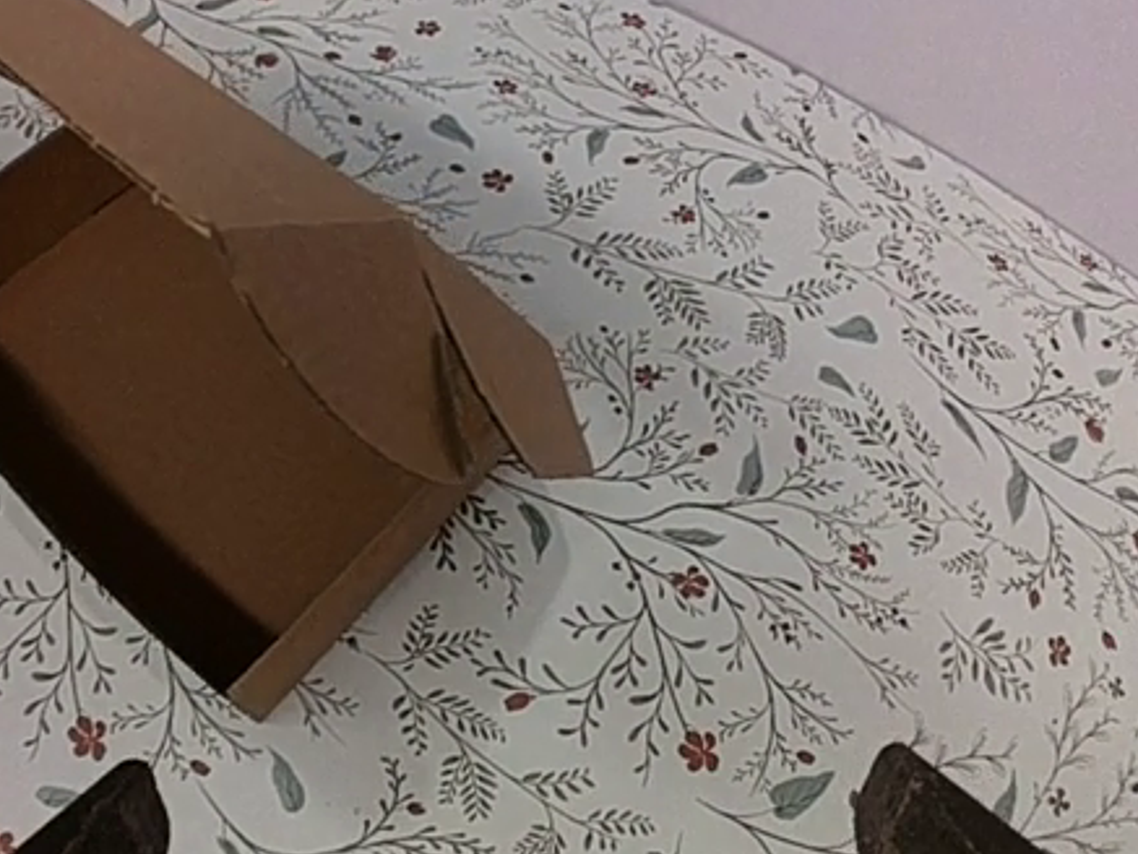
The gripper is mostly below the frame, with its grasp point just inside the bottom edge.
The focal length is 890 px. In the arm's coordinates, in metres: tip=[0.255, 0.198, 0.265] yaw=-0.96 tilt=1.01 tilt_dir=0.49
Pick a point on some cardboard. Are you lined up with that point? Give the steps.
Cardboard: at (222, 365)
Where the gripper would land if lowered vertically: (393, 844)
Error right in the image ≈ -0.086 m
Error up in the image ≈ 0.209 m
Image right, in the arm's axes = (cos(yaw), sin(yaw)) = (cos(-0.96), sin(-0.96)) = (0.574, -0.819)
Image up, in the arm's axes = (-sin(yaw), cos(yaw)) = (0.819, 0.574)
Move = error right × image right + error up × image up = -0.086 × (0.574, -0.819) + 0.209 × (0.819, 0.574) = (0.122, 0.190) m
New position = tip + move = (0.255, 0.198) + (0.122, 0.190) = (0.377, 0.388) m
Distance to move = √(0.122² + 0.190²) = 0.226 m
Lined up (within 0.02 m)? 0.226 ≥ 0.02, so no
